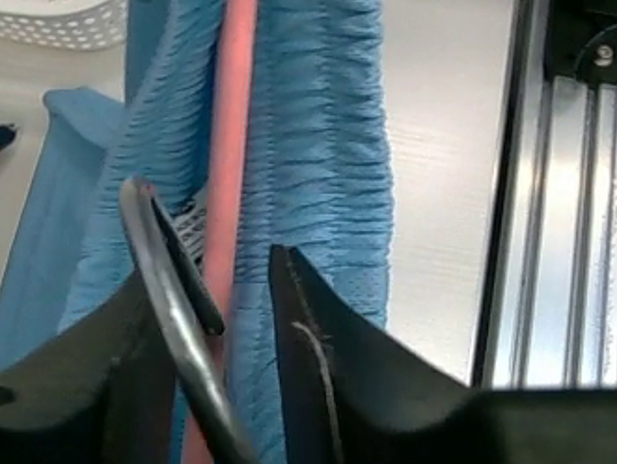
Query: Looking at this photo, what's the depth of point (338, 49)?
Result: 16.6 cm.
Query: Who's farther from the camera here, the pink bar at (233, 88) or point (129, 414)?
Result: The pink bar at (233, 88).
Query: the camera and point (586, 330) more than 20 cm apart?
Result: Yes.
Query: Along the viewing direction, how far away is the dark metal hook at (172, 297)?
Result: 9.9 cm.
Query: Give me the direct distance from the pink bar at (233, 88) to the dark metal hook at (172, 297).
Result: 5.8 cm.
